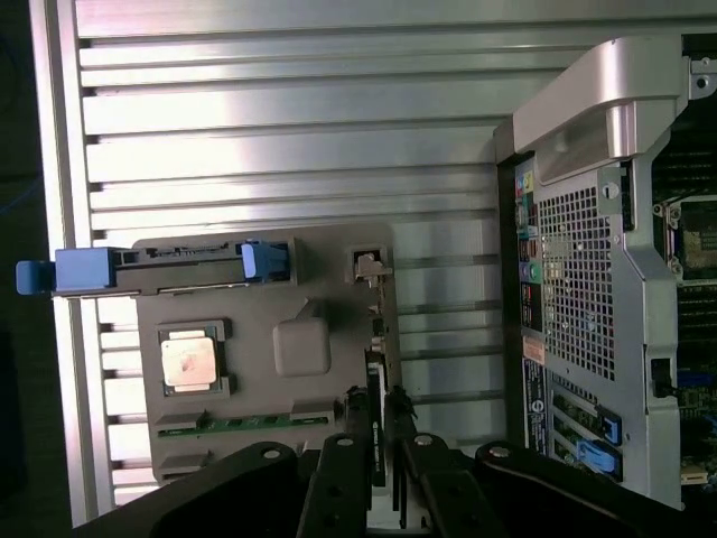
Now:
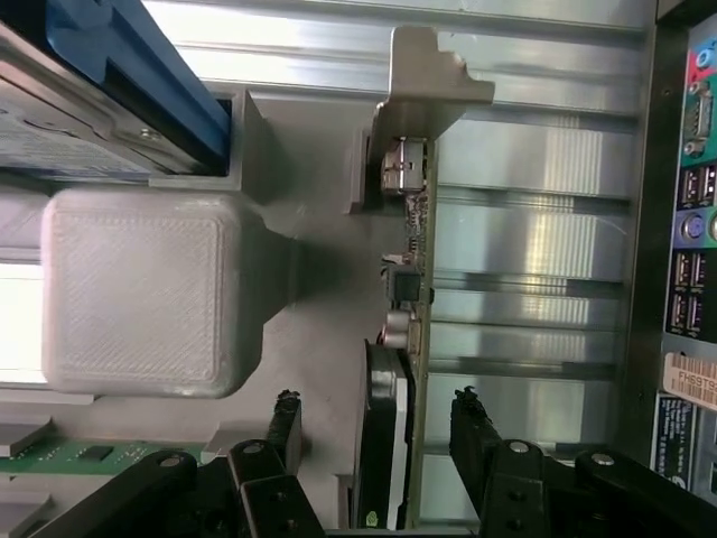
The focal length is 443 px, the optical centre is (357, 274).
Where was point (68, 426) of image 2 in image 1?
[215, 412]
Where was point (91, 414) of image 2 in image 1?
[226, 404]
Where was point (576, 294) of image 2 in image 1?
[477, 309]
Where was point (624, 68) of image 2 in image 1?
[487, 184]
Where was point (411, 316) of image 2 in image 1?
[382, 338]
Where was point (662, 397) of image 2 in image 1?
[525, 359]
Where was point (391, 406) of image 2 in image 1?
[378, 379]
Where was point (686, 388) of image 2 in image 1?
[531, 354]
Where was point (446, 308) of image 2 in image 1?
[408, 325]
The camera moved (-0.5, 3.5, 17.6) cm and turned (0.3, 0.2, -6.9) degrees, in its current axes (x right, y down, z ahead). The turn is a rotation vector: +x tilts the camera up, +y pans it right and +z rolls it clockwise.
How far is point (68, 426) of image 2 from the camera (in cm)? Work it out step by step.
Same point in image 1: (215, 412)
Lens distortion: small
Without the rotation = (215, 412) rotated by (-0.3, -0.2, 6.9) degrees = (197, 396)
Parallax in x = 197 - 68 = 129 px
Pixels from centre = 197 - 357 = -160 px
Depth = (focal length · move right - pixels from centre · move ahead) / parallax = (443 · (-0.5) - (-160) · 17.6) / 129 = (-221.5 - (-2816)) / 129 = 2594.5 / 129 = 20.1 cm
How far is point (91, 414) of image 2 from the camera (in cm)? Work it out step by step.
Same point in image 1: (226, 404)
Lens distortion: small
Without the rotation = (226, 404) rotated by (-0.3, -0.2, 6.9) degrees = (209, 390)
Parallax in x = 209 - 91 = 118 px
Pixels from centre = 209 - 357 = -148 px
Depth = (focal length · move right - pixels from centre · move ahead) / parallax = (443 · (-0.5) - (-148) · 17.6) / 118 = (-221.5 - (-2604.8)) / 118 = 2383.3 / 118 = 20.2 cm
